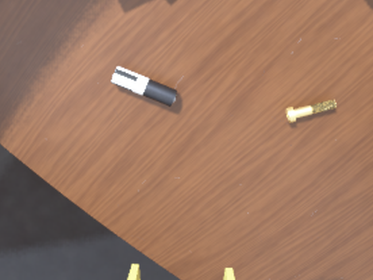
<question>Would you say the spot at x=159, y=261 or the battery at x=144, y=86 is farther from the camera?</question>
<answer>The spot at x=159, y=261.</answer>
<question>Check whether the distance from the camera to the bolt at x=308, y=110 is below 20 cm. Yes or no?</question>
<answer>No.</answer>
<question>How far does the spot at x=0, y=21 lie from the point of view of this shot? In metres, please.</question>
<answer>Approx. 0.357 m.</answer>
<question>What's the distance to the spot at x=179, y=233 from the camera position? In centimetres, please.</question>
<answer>Approx. 46.8 cm.</answer>
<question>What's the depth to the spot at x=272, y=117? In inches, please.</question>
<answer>Approx. 15.5 in.</answer>
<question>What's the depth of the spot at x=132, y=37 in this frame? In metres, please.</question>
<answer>Approx. 0.363 m.</answer>
